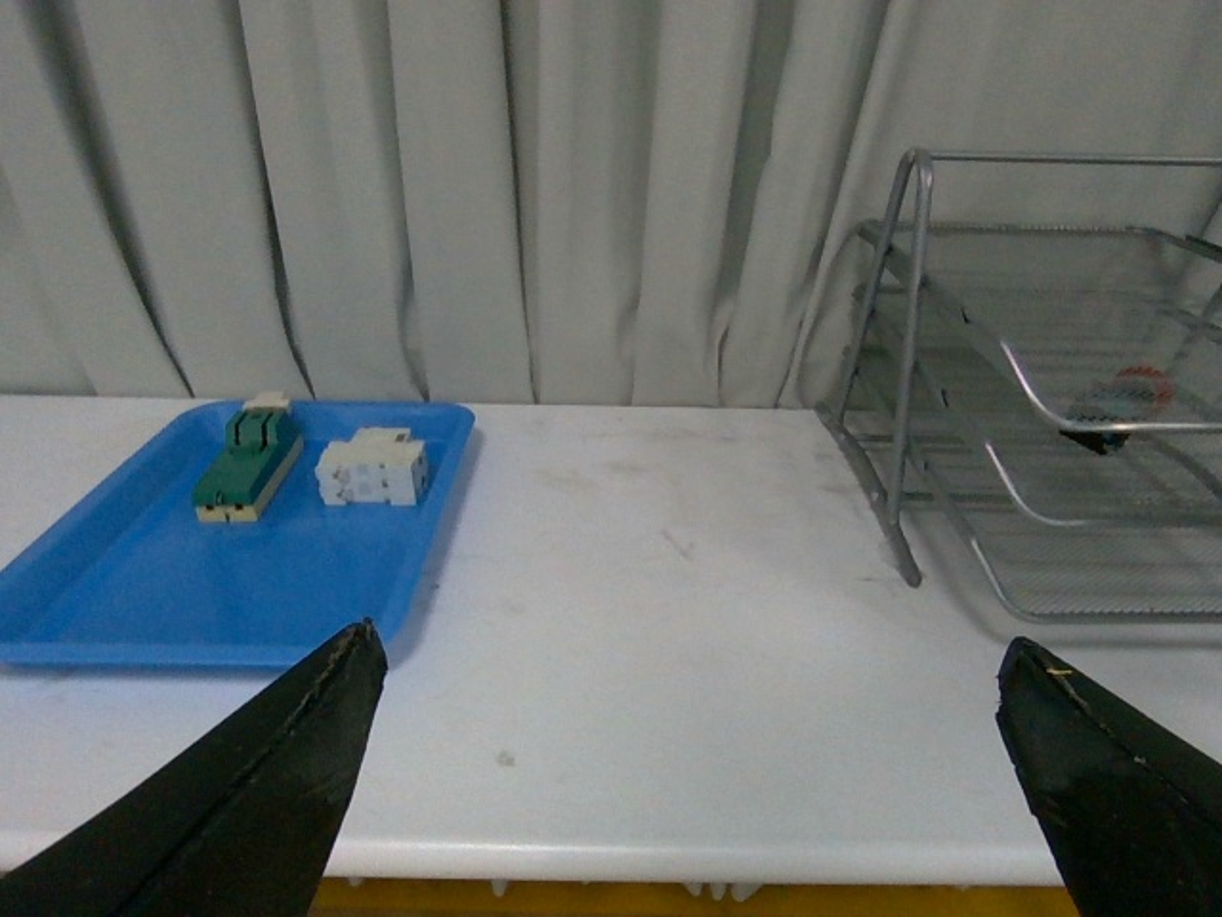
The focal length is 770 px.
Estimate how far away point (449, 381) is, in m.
0.733
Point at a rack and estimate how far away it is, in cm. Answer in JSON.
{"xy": [1028, 390], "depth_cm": 40.1}
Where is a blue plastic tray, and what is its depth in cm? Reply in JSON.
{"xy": [128, 583], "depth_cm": 51.3}
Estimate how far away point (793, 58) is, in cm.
56.6
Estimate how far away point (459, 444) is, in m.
0.637
